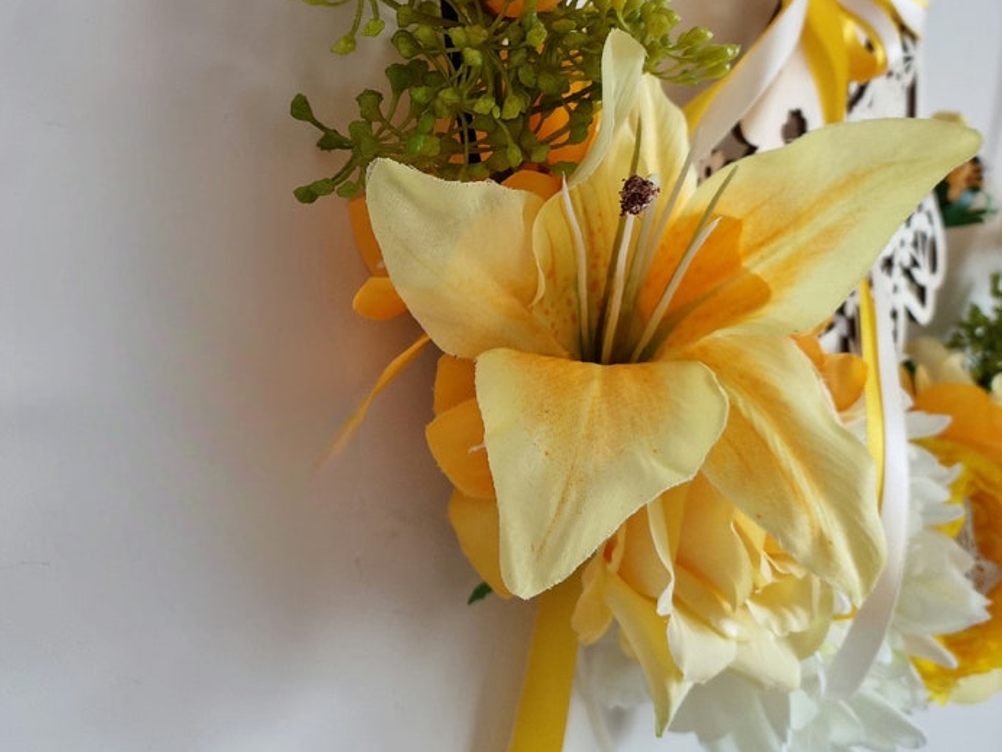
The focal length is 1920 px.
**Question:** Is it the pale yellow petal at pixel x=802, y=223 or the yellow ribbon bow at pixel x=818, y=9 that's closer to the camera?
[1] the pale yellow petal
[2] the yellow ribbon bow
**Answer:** 1

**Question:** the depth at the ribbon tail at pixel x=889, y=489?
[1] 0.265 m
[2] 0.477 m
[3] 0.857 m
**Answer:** 2

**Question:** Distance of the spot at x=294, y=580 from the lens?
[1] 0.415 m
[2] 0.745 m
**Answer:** 1

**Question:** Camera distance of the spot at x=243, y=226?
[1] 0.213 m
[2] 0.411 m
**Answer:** 2

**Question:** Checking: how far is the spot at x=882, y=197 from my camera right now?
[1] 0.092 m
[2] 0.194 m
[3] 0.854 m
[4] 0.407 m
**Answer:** 4

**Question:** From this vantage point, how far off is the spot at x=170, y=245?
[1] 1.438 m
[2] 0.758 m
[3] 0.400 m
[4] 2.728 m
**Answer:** 3

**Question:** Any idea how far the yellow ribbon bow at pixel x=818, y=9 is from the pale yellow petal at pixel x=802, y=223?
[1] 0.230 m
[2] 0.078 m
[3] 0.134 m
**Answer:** 3

